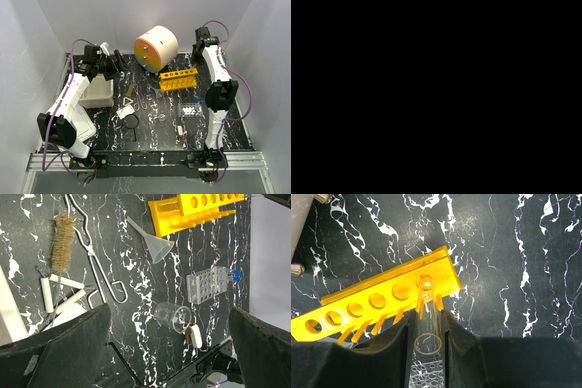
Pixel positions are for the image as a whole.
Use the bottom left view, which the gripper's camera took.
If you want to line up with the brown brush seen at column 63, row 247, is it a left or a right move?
Left.
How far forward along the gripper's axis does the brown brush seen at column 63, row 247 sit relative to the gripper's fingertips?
155 millimetres.
